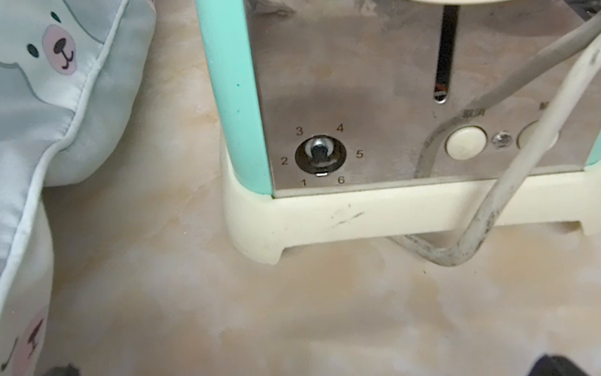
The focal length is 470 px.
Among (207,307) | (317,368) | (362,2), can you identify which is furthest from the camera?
(207,307)

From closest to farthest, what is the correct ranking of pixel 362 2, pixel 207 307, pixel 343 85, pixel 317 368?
pixel 362 2 < pixel 343 85 < pixel 317 368 < pixel 207 307

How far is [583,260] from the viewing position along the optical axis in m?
0.216

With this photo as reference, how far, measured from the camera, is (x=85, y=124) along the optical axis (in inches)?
8.38

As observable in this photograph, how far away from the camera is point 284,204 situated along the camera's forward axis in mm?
202

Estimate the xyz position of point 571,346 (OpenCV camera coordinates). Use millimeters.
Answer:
(108, 57, 193)

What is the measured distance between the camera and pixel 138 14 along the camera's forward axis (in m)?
0.285

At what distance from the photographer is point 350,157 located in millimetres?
189

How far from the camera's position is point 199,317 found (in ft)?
0.706

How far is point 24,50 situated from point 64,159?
0.050 m

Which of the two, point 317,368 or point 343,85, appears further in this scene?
point 317,368

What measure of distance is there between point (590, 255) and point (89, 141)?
23.2 cm

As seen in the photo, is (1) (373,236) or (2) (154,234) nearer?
(1) (373,236)

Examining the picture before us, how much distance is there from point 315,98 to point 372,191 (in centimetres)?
5.1

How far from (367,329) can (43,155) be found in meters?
0.143

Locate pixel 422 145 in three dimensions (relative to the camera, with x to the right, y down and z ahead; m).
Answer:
(0.049, -0.017, 0.185)

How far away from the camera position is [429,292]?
0.696 ft

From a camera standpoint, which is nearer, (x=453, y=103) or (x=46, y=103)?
(x=453, y=103)

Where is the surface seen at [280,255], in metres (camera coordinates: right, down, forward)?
(-0.009, 0.027, 0.221)

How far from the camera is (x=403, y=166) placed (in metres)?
0.192

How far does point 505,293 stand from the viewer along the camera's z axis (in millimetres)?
209

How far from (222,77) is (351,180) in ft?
0.220

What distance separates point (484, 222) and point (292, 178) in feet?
0.269
